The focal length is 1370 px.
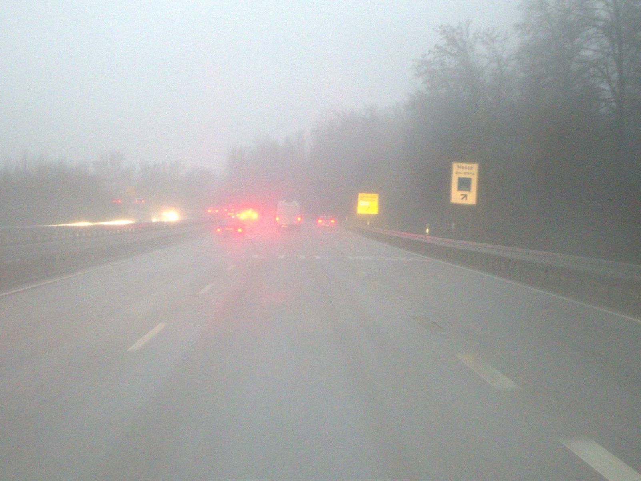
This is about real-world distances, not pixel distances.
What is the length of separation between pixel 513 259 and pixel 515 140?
5.31 metres

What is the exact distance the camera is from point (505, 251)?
61.7 metres

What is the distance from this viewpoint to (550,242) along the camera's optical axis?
6134 centimetres

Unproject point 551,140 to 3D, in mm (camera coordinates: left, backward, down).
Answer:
(-10289, -61232, -4438)

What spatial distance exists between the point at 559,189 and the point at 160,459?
5426 cm

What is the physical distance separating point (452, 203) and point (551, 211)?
14.4 feet

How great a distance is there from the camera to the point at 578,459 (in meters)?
8.91

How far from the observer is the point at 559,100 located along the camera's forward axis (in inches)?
2403

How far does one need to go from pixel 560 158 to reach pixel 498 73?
15.2 feet

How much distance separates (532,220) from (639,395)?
49830mm

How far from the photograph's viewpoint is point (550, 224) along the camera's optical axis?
201 feet

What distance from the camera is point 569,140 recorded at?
6125 cm

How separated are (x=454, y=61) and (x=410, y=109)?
9.53 feet

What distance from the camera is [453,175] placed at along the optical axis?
61.9 meters

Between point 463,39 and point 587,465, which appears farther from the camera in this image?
point 463,39

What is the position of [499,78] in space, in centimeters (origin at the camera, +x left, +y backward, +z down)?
(-799, -6138, -720)

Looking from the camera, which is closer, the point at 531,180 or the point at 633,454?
the point at 633,454

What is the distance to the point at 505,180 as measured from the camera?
6164cm

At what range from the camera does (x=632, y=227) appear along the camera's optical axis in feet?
129

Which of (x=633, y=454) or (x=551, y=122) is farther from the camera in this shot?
(x=551, y=122)

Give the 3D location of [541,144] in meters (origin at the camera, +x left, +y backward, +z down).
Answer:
(-9.84, -61.37, -4.24)
